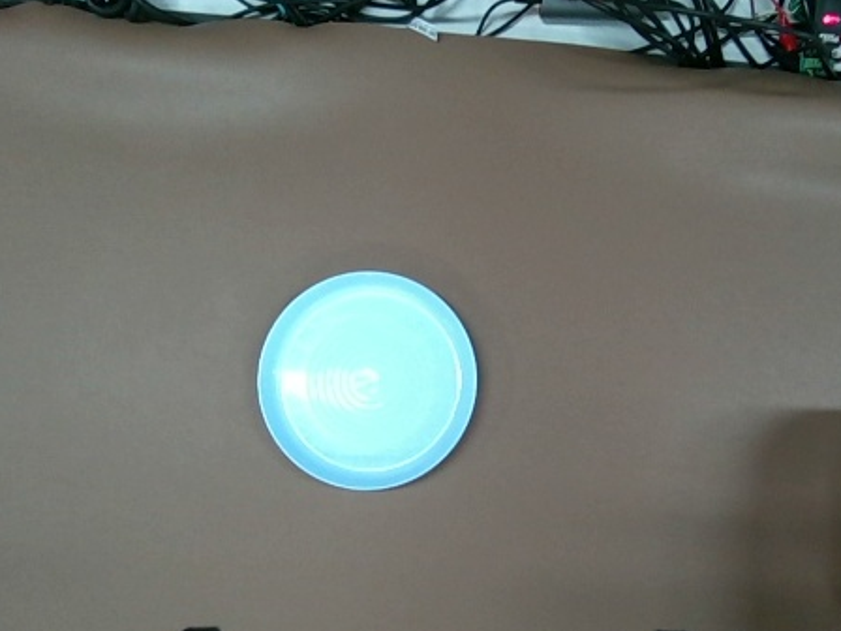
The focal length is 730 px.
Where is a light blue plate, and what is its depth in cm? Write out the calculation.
Position in the image: (366, 380)
Endpoints: (258, 381), (475, 381)
Span in pixels = 475 − 258 = 217 px
Physical span ≈ 18.4 cm
Distance = focal length × physical span / span in pixels = 730 × 18.4 / 217 = 61.9 cm
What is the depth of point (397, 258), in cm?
64.0
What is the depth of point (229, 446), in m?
0.63
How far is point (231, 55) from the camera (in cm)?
64.8
